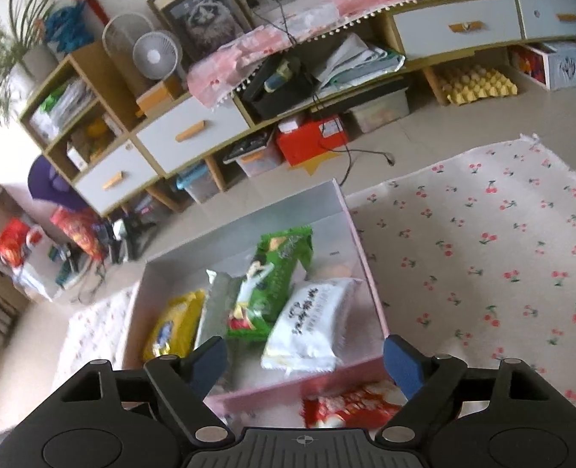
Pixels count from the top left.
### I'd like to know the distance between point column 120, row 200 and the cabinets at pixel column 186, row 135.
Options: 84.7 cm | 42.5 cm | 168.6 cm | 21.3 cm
42.5 cm

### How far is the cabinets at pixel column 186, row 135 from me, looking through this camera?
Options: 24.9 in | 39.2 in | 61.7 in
39.2 in

